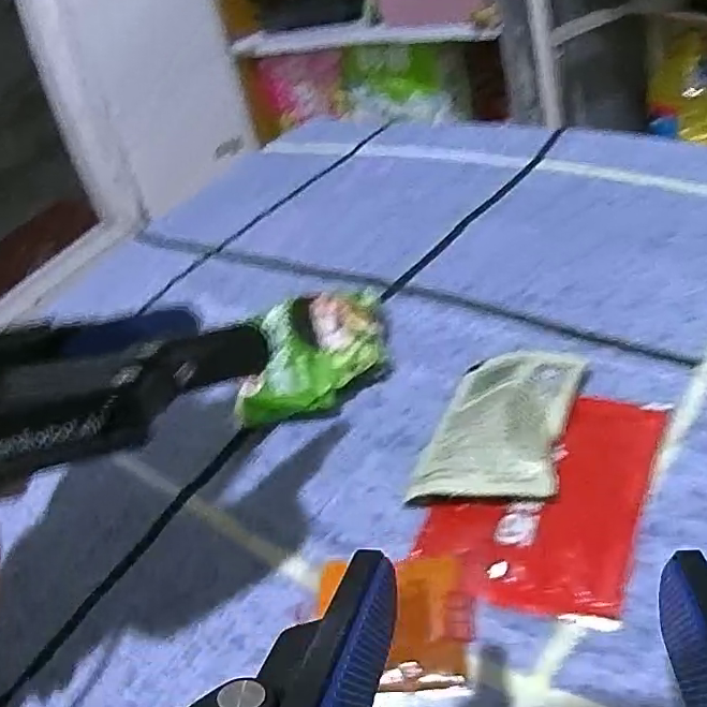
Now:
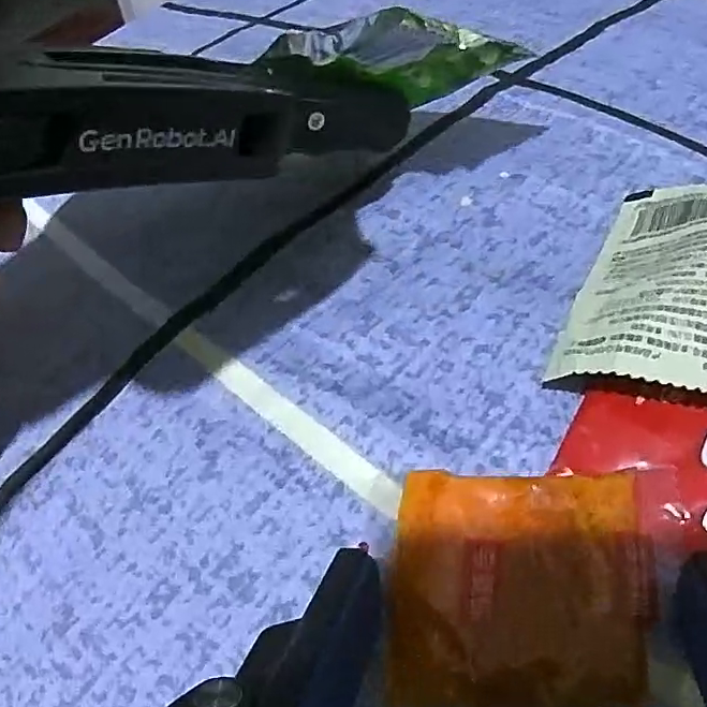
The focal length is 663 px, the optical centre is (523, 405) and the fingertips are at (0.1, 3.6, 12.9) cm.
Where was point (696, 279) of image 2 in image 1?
[489, 424]
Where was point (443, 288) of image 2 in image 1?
[347, 453]
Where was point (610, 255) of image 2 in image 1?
[449, 415]
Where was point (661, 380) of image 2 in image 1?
[463, 493]
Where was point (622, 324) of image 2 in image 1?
[444, 461]
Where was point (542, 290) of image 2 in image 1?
[408, 445]
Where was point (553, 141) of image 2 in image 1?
[420, 334]
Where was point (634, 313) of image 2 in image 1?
[451, 453]
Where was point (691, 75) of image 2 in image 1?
[528, 254]
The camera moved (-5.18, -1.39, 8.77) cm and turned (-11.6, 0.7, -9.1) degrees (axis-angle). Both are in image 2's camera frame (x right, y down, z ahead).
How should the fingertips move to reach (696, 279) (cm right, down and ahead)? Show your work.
Match in image 1: (489, 424)
Lens distortion: small
Without the rotation = (489, 424) rotated by (11.6, -0.7, 9.1) degrees = (488, 283)
Parallax in x = 488 − 696 = -208 px
Pixels from centre = 488 − 523 = -35 px
Depth = (focal length × move right − pixels from centre × move ahead) / parallax = (663 × (-5.18) − (-35) × 8.77) / (-208) = (-3434.34 − (-306.95)) / (-208) = -3127.39 / (-208) = 15.0 cm
Right of the camera ≈ 4.1 cm
Down from the camera ≈ -2.9 cm
Offset = (right, down, depth) − fingertips = (4.1, -2.9, 15.0) − (0.1, 3.6, 12.9) = (4.0, -6.5, 2.1) cm
Between the fingers? no
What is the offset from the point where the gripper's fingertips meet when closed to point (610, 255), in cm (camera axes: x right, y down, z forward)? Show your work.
Match in image 1: (449, 415)
Lens distortion: small
Without the rotation = (449, 415) rotated by (11.6, -0.7, 9.1) degrees = (449, 267)
Parallax in x = 449 − 610 = -161 px
Pixels from centre = 449 − 523 = -74 px
Depth = (focal length × move right − pixels from centre × move ahead) / parallax = (663 × (-5.18) − (-74) × 8.77) / (-161) = (-3434.34 − (-648.98)) / (-161) = -2785.36 / (-161) = 17.3 cm
Right of the camera = (x − centre x) × depth / focal length = (610 − 523) × 17.3 / 663 = 2.3 cm
Down from the camera = (y − centre y) × depth / focal length = (255 − 405) × 17.3 / 663 = -3.9 cm
Offset = (right, down, depth) − fingertips = (2.3, -3.9, 17.3) − (0.1, 3.6, 12.9) = (2.2, -7.5, 4.4) cm
Between the fingers? no
